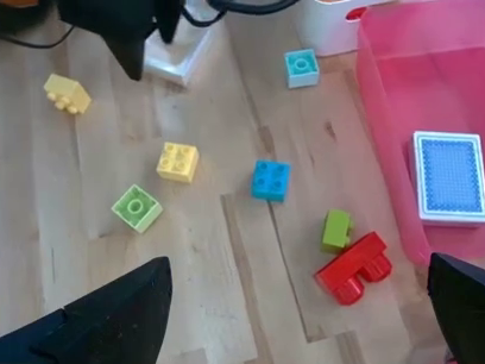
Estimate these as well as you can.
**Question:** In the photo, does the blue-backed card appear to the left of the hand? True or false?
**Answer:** False.

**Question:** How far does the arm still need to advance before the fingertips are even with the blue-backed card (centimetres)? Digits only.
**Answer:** 25.8

